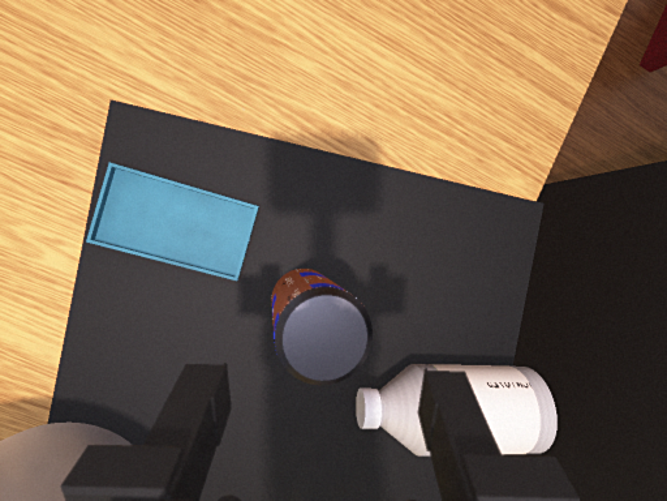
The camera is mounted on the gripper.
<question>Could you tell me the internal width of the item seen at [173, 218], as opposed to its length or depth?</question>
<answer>5.8 centimeters</answer>
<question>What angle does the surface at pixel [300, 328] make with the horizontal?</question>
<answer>0 degrees</answer>
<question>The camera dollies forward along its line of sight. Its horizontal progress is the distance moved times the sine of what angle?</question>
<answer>10 degrees</answer>
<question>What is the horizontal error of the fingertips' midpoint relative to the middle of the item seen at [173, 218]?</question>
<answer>10.8 centimeters</answer>
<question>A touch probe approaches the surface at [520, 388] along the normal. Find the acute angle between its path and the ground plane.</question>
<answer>40 degrees</answer>
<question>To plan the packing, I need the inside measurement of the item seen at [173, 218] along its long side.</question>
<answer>11.2 centimeters</answer>
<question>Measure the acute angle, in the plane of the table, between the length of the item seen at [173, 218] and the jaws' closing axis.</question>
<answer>14 degrees</answer>
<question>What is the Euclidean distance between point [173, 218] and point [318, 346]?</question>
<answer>18.1 centimeters</answer>
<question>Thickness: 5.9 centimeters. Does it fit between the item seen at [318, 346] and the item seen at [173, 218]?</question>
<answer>no</answer>
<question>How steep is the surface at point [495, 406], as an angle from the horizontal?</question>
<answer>26 degrees</answer>
